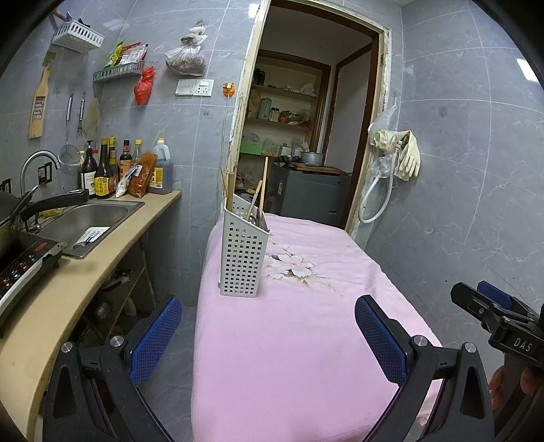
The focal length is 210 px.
Tell me how far into the scene the sink counter seen at 101,258 sits, measured from the camera. Use centimeters. Round it. Leave out the unit.
Answer:
37
What's nearer the camera in this picture, point 414,235 or point 298,69?
Answer:
point 414,235
Tell me if point 378,398 is farther away than point 357,203.
Answer:
No.
How far away from the viewer does point 361,388 sit in centimeters? Round it. Leave out the unit.
Answer:
22
distance from camera to point 275,387 in centimeters? Round it. Leave out the unit.
Answer:
22
What's the depth to point 238,227 in centimeters? Round it. Leave out the unit.
Answer:
32
How far off is point 378,398 from point 414,235 in centimeters? Round it. Leave out the unit.
Answer:
82
